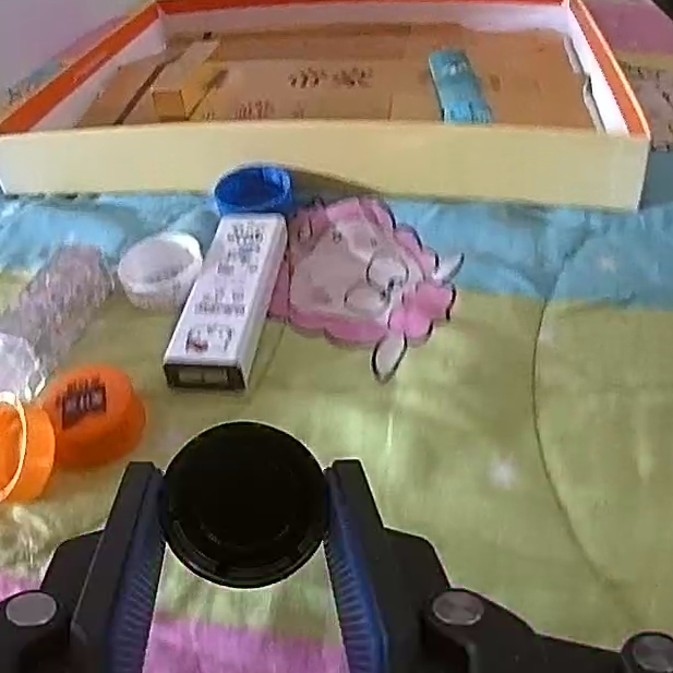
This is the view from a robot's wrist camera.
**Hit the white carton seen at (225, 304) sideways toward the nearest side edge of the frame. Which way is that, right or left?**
Left

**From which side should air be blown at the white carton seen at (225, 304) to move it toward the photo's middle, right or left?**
Left

